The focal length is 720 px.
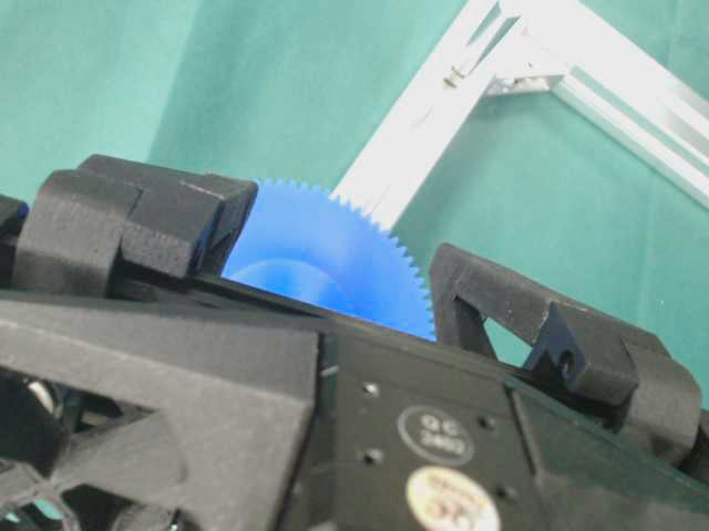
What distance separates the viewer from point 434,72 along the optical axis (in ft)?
0.849

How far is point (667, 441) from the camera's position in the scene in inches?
4.70

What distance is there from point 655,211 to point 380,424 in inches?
9.79

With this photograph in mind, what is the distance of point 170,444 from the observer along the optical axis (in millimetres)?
90

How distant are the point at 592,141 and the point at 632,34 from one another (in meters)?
0.049

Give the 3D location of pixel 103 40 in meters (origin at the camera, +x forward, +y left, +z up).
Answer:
(0.280, 0.096, 0.092)

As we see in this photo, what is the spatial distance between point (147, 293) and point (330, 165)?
6.74 inches

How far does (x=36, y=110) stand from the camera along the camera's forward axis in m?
0.278

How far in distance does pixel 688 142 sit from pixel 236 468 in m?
0.254

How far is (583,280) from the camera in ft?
0.955

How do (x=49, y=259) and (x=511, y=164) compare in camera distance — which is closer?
(x=49, y=259)

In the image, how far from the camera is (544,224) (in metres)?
0.296

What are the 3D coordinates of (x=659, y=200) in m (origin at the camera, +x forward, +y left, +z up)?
(0.298, -0.128, 0.031)

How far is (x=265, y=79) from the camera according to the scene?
0.953 ft

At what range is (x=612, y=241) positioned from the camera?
11.59 inches

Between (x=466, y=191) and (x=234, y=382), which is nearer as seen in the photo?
(x=234, y=382)

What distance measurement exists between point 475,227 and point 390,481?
22.5 centimetres

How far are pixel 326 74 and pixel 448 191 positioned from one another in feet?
0.225

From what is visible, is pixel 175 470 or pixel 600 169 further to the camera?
pixel 600 169

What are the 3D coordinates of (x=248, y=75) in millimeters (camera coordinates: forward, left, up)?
(290, 41, 81)

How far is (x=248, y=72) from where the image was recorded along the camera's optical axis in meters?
0.290
